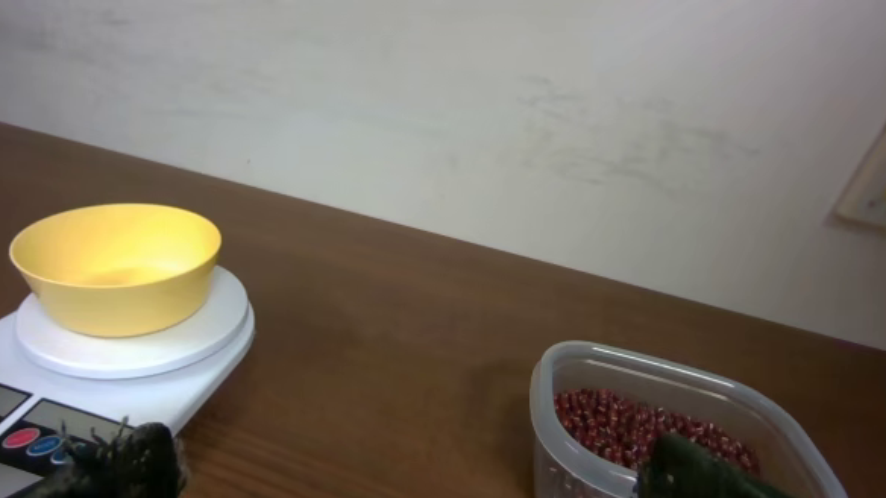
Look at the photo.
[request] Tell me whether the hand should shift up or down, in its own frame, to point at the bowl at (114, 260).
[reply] Down.
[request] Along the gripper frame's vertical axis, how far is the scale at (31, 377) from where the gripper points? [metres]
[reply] 0.104 metres down.
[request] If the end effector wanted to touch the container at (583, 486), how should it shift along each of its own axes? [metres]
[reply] 0.084 metres to the right; 0.130 metres down; 0.109 metres forward.
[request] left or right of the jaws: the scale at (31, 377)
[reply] Left.
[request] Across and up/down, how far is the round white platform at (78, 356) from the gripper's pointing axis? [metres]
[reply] 0.203 metres to the left; 0.095 metres down.
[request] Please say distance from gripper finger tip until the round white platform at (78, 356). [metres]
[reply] 0.282 metres.
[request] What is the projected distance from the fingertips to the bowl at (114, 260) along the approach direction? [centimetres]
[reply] 26.3 centimetres.
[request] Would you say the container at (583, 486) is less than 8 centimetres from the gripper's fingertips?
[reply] No.
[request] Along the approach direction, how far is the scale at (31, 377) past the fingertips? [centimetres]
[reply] 16.3 centimetres.
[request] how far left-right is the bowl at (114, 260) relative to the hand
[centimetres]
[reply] 22.7 centimetres to the left.
